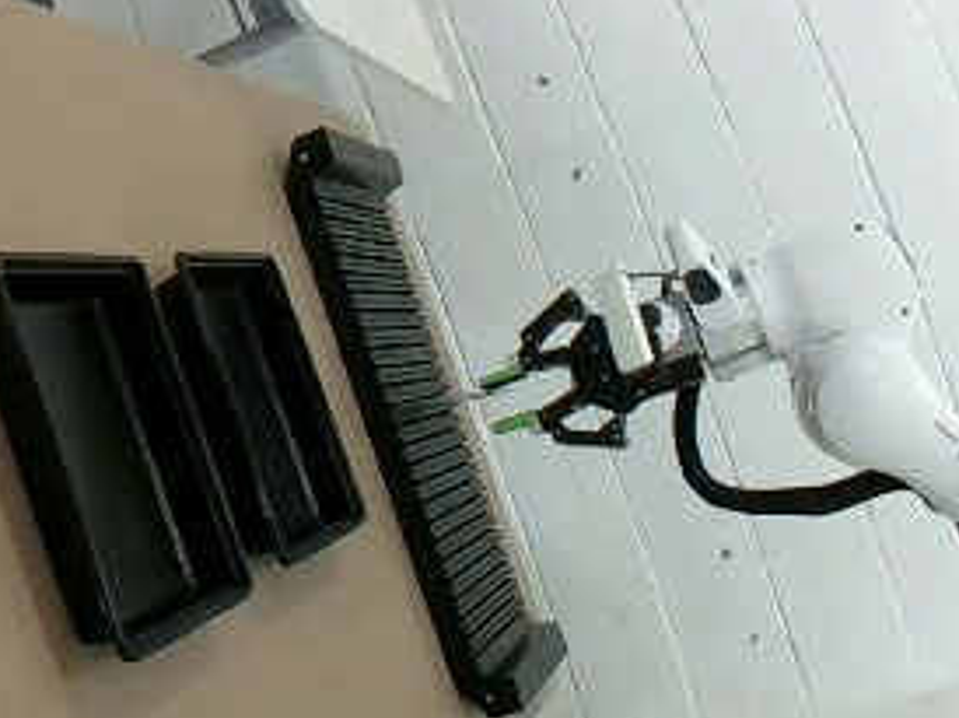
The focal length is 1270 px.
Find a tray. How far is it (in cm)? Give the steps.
Pixel: (117, 471)
Endpoints: (42, 255), (174, 639)
Span in pixels = √((174 - 42)² + (639 - 255)²) = 406 px
Real span ≈ 19.0 cm
Depth = focal length · real span / span in pixels = 1270 · 19.0 / 406 = 59.4 cm
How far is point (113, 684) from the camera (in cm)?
56.3
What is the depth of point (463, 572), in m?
0.991
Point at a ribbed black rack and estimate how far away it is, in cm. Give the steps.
Pixel: (341, 180)
Endpoints: (325, 132), (523, 704)
Span in pixels = √((523 - 325)² + (704 - 132)²) = 605 px
Real span ≈ 47.8 cm
Depth = focal length · real span / span in pixels = 1270 · 47.8 / 605 = 100.3 cm
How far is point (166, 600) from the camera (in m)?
0.626
